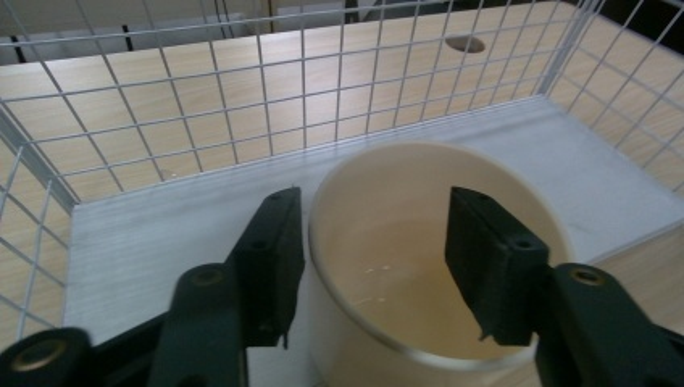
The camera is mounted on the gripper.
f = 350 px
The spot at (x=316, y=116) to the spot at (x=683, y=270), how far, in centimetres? Straight line: 28.6 centimetres.
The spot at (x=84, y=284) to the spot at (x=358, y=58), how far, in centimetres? Straight line: 32.4 centimetres.
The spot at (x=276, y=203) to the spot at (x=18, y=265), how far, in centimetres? Straight line: 20.4 centimetres.
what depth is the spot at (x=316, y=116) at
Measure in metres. The depth is 0.308 metres.
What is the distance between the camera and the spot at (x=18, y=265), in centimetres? 19.9 centimetres.
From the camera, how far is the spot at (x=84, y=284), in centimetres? Its depth is about 18.3 centimetres.
